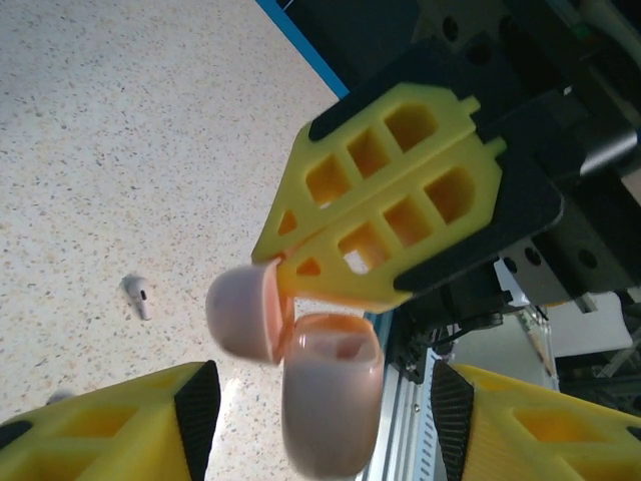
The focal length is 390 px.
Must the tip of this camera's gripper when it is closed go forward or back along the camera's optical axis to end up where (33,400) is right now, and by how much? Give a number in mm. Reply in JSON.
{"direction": "forward", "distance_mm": 142}

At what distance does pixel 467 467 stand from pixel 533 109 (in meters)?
0.074

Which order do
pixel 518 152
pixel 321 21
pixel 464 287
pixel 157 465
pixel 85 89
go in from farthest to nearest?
pixel 321 21
pixel 464 287
pixel 85 89
pixel 518 152
pixel 157 465

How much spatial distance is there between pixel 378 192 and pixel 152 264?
0.274m

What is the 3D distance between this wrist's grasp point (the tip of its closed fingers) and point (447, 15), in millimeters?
102

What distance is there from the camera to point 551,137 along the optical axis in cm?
8.2

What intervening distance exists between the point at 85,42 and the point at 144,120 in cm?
8.3

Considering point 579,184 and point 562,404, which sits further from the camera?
point 579,184

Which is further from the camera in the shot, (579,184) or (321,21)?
(321,21)

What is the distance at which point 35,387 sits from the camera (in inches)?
9.35

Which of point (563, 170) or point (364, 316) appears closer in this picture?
point (563, 170)

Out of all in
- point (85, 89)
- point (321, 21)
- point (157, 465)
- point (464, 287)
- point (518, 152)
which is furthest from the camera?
point (321, 21)

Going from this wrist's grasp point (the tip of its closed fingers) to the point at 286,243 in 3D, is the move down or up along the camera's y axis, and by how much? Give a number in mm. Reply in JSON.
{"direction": "up", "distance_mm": 33}

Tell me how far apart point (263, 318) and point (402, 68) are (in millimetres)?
66

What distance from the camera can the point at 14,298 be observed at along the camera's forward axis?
0.246 meters

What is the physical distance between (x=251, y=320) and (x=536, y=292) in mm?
100

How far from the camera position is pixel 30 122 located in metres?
0.290

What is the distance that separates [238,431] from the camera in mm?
318

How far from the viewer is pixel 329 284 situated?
0.093 m

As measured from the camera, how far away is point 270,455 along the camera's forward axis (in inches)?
12.98

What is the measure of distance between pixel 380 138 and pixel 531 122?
3.3 cm

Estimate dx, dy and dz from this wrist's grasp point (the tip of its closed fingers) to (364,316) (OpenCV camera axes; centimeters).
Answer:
(5.2, 5.8, 38.2)

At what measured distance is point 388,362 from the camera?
0.478 meters

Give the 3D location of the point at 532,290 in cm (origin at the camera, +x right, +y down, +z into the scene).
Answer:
(7.2, 1.7, 13.2)

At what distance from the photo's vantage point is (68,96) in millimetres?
318

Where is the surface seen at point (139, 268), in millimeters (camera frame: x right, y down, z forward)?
(-144, 22, 310)

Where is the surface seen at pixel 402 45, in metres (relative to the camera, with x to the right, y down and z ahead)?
(0.130, -0.310, 0.618)
